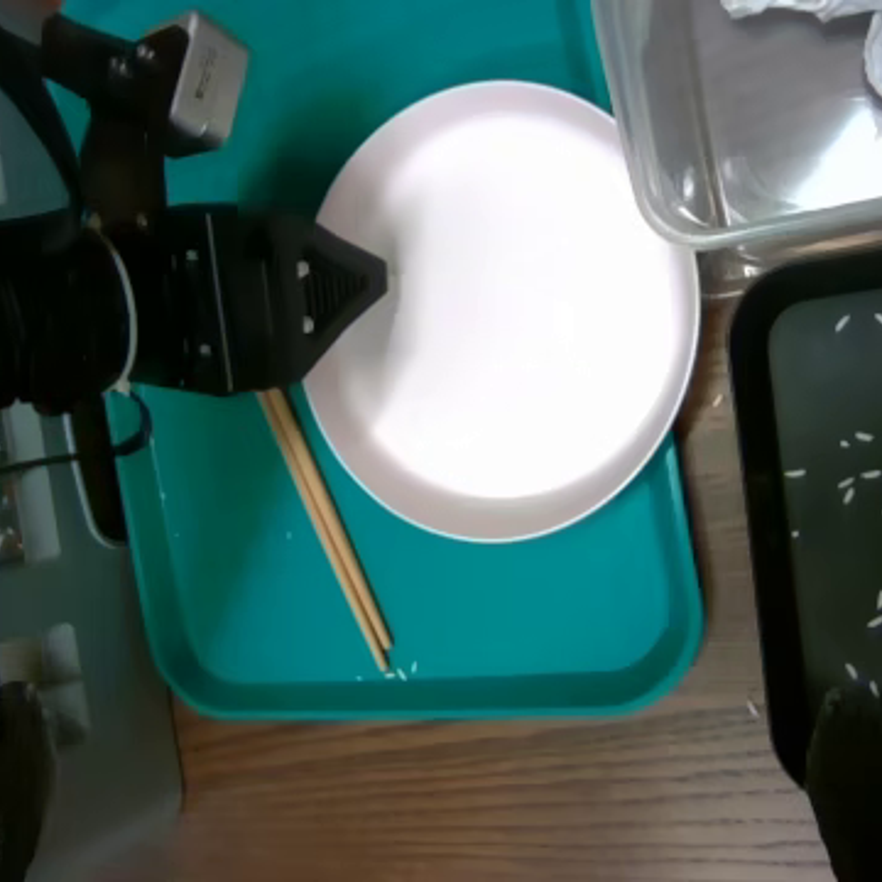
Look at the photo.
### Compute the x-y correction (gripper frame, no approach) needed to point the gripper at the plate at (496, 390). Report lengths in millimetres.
28 millimetres to the right, then 55 millimetres down.

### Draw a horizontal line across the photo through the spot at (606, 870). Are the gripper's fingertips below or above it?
Above.

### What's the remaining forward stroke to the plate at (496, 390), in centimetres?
25.5 centimetres.

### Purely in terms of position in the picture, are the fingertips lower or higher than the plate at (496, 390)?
Lower.

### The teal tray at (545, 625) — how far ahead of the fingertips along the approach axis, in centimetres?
21.4 centimetres.

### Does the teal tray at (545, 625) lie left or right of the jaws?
Right.

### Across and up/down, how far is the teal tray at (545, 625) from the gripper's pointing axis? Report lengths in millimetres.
51 millimetres to the right, then 150 millimetres down.

